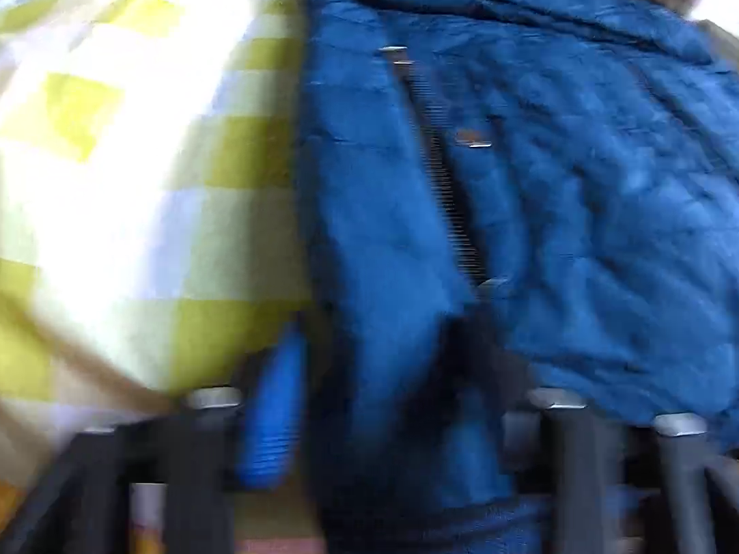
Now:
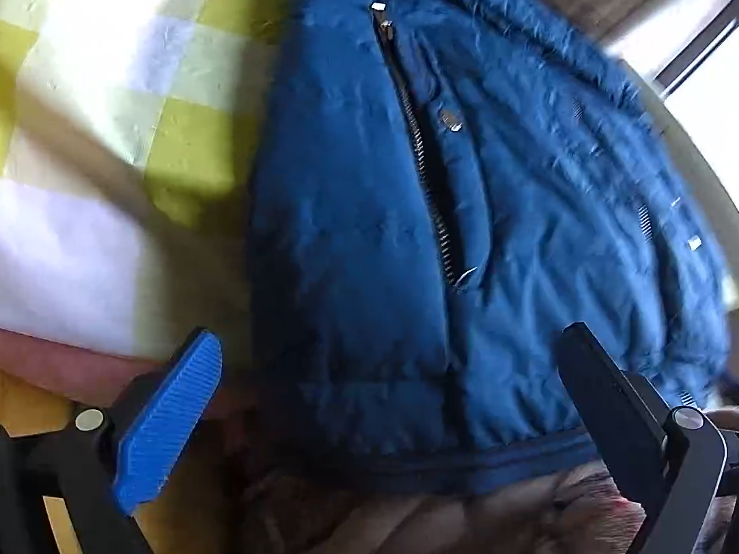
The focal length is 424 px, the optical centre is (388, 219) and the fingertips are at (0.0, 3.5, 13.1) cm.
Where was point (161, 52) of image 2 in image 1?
[166, 240]
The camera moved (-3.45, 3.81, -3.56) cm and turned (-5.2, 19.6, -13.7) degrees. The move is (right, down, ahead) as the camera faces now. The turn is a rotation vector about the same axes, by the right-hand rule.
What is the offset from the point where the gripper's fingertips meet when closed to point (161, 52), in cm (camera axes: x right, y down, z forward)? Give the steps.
In image 1: (166, 240)
Lens distortion: significant, but it mostly cancels in the depth
Corrected for the turn = (166, 240) rotated by (5.2, -19.6, 13.7) degrees = (-64, 111)
Parallax in x = -64 - 161 = -225 px
Pixels from centre = -64 - 388 = -452 px
Depth = (focal length * move right - pixels from centre * move ahead) / parallax = (424 * (-3.45) - (-452) * (-3.56)) / (-225) = (-1462.8 - 1609.12) / (-225) = -3071.92 / (-225) = 13.7 cm
Right of the camera ~ -8.8 cm
Down from the camera ~ -6.3 cm
From the fingertips = (right, down, depth) - fingertips = (-8.8, -6.3, 13.7) - (0.0, 3.5, 13.1) = (-8.8, -9.8, 0.6) cm
Between the fingers? no
